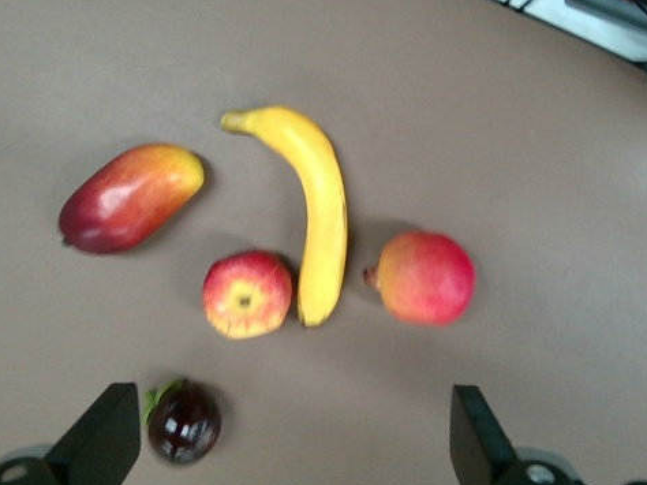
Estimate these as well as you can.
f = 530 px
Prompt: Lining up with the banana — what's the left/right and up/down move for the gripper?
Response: Left: 2.4 cm; up: 10.4 cm.

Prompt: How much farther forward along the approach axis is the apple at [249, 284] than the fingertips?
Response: Around 23.2 cm.

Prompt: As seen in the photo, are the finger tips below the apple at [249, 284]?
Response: Yes.

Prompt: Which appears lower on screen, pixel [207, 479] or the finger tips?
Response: Pixel [207, 479].

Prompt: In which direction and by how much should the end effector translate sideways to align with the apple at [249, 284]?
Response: Left: 4.9 cm.

